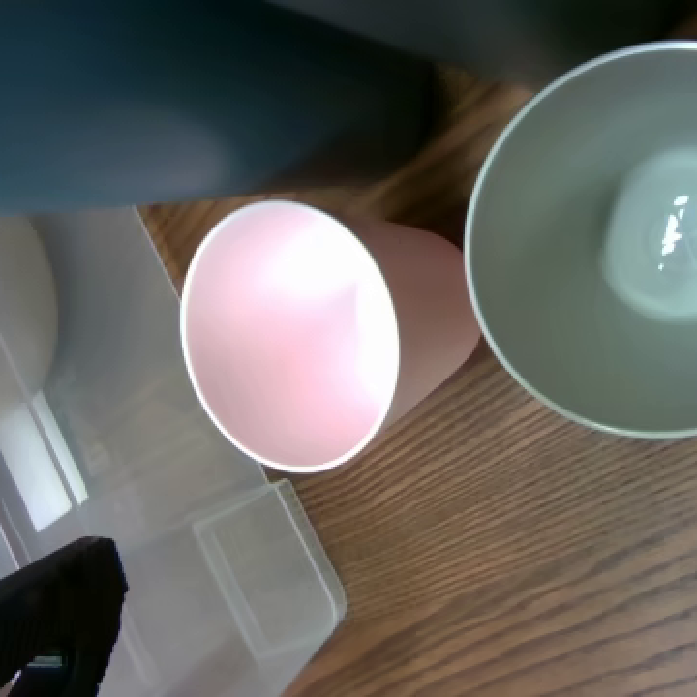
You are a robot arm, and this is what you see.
Q: Which way is the pink cup from the gripper, left or right?
A: In this image, the pink cup sits on the gripper's left.
Q: Exercise: find the lateral displacement from the fingertips to the bowl near (x=668, y=244).
A: For the fingers to line up with the bowl near (x=668, y=244), the hand should shift 8.0 cm right.
Q: Tell me the up/down offset of the bowl near (x=668, y=244) relative to the end effector's line of sight in the wrist image.
A: To bring the jaws onto the bowl near (x=668, y=244) vertically in the wrist view, the gripper should travel 1.9 cm up.
